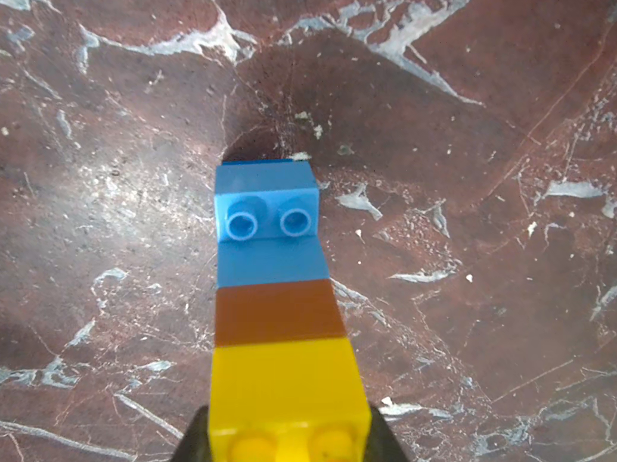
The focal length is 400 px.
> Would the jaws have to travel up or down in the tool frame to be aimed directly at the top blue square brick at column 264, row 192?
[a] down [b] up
b
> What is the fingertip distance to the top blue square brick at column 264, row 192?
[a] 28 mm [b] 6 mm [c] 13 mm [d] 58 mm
d
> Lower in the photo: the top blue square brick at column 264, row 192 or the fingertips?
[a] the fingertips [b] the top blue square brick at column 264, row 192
a
